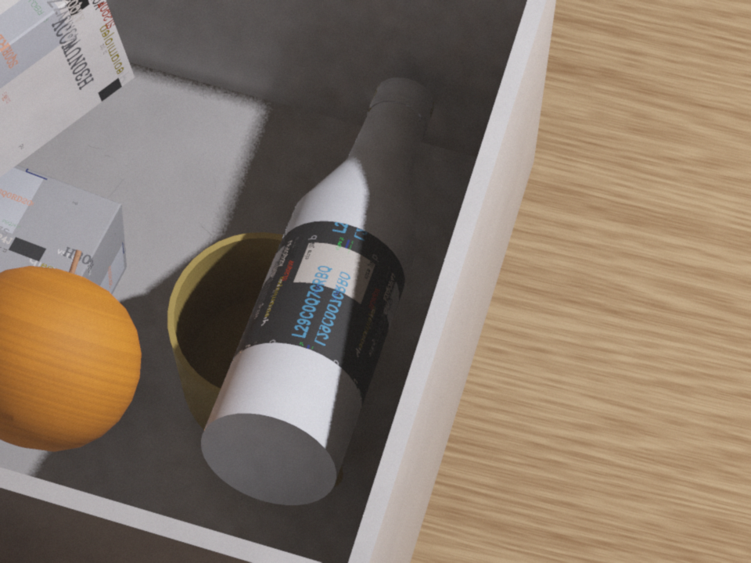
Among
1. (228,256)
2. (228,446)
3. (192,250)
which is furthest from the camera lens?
(192,250)

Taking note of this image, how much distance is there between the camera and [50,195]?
3.408ft

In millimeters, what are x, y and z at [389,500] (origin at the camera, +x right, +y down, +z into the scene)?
(5, 86, 896)

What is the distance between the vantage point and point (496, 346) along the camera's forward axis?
45.39 inches

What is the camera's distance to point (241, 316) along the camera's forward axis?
1.153 metres

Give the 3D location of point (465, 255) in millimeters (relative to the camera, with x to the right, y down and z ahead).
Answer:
(37, -11, 934)

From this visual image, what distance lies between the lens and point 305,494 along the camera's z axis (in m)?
0.977

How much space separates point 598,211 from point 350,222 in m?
0.205

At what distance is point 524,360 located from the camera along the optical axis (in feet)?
3.774

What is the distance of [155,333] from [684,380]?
0.880ft

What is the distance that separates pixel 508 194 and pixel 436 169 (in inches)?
4.68

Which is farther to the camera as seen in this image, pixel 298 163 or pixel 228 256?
pixel 298 163

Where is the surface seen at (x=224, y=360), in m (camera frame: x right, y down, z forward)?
(-0.076, 0.039, 1.144)

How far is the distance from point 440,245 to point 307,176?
7.9 centimetres

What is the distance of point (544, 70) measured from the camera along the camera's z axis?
108.6 centimetres

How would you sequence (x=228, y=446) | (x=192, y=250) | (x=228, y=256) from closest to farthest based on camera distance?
1. (x=228, y=446)
2. (x=228, y=256)
3. (x=192, y=250)

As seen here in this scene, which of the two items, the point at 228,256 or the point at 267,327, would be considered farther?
the point at 228,256

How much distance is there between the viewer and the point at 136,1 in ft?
3.751

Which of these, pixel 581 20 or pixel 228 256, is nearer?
pixel 228 256

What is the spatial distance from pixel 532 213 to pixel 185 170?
0.182 metres

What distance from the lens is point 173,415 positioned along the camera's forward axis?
1.137 m

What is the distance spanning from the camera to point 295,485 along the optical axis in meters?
0.974

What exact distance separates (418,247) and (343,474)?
14.7cm
